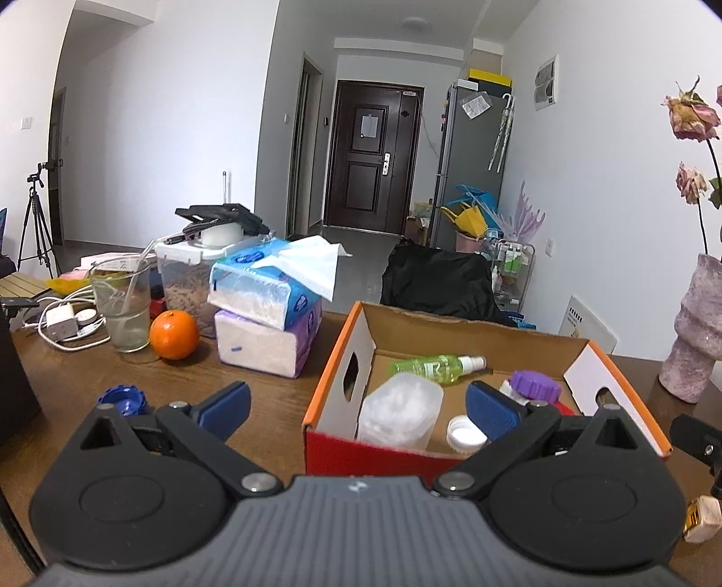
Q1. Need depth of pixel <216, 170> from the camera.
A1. In this image, the depth of pixel <216, 170> is roughly 8.0 feet.

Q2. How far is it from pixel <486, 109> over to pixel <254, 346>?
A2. Between pixel <486, 109> and pixel <254, 346>, the distance is 9.5 feet.

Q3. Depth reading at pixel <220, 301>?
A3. The distance between the lens and pixel <220, 301> is 1.2 feet.

